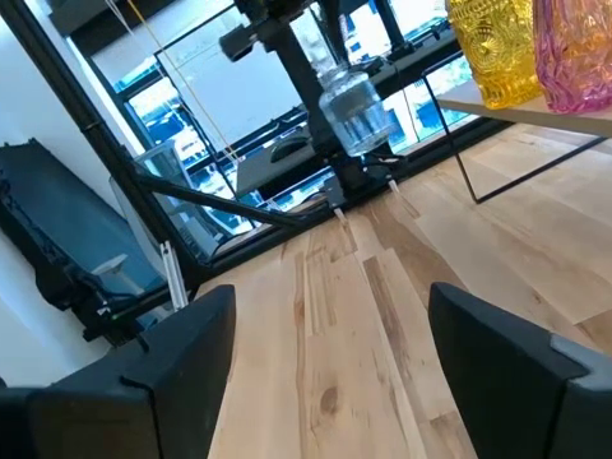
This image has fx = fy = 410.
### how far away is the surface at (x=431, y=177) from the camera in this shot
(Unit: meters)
I'd say 0.696 meters.

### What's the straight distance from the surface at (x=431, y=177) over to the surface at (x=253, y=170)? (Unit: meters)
About 0.725 meters apart.

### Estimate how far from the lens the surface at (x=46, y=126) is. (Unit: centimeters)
335.8 centimeters from the camera.

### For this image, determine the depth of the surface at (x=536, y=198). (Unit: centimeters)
48.0 centimeters or so.

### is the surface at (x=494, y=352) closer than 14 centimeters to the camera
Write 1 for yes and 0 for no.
1

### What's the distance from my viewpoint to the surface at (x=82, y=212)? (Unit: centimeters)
The surface at (x=82, y=212) sits about 329.8 centimeters away.

